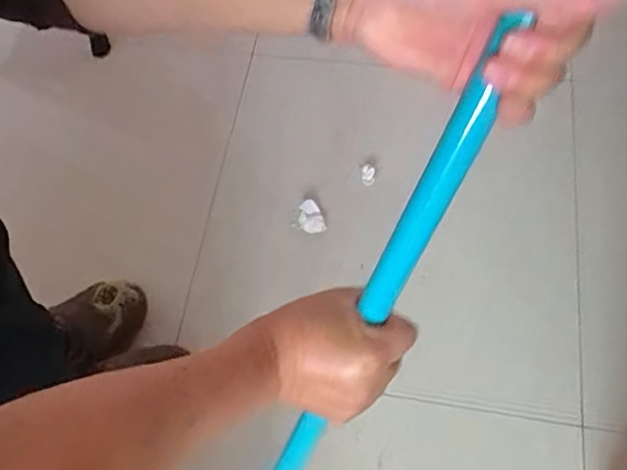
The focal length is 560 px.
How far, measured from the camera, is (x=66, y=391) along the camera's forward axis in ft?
0.91

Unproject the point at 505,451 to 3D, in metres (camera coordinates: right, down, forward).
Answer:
(0.263, 0.296, 0.774)

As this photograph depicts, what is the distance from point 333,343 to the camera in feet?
1.14

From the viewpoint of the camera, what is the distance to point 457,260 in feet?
2.48

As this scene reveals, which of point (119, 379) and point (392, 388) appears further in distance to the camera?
point (392, 388)

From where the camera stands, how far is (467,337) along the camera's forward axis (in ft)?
2.59

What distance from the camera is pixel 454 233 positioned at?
0.74m

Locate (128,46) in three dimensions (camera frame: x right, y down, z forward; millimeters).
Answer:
(-421, -431, 1259)

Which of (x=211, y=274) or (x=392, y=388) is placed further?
(x=211, y=274)

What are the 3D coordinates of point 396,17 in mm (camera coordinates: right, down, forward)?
(39, -103, 262)

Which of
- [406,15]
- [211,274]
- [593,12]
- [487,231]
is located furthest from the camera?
[211,274]

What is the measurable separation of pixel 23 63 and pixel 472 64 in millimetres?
1226

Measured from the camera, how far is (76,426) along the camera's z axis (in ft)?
0.86

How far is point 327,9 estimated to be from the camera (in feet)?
0.86

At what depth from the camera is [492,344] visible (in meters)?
0.79

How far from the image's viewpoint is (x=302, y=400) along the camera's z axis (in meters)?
0.37

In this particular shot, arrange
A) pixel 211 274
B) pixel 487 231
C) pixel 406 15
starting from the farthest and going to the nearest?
pixel 211 274 → pixel 487 231 → pixel 406 15

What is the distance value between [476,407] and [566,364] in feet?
0.45

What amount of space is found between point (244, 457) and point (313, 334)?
459 mm

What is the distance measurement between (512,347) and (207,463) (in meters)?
0.44

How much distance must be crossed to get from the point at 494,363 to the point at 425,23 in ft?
2.06

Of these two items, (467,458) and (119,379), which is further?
(467,458)

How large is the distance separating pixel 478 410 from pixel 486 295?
16.3 cm
